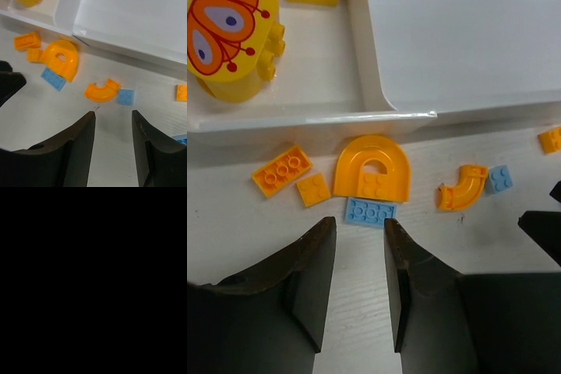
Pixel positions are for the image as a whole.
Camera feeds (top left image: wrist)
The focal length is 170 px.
Operator: Tell me if the tool tip is pointed at the light blue square seen at (126, 97) with no more than 0.9 centimeters of miss.
Robot: Nope.
Operator: By how much should the gripper move forward to bring its tips level with the light blue square seen at (126, 97), in cm? Just the number.
Robot: 3.1
